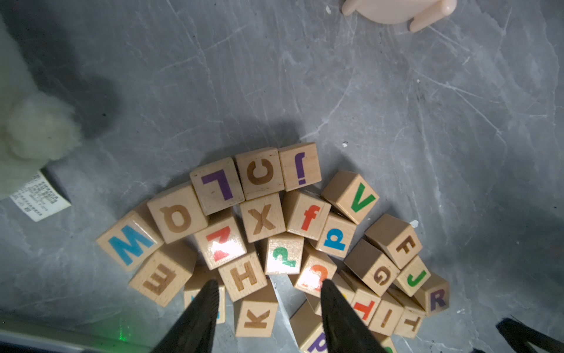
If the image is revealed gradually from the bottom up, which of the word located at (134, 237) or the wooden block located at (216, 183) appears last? the wooden block
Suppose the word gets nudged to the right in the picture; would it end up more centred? yes
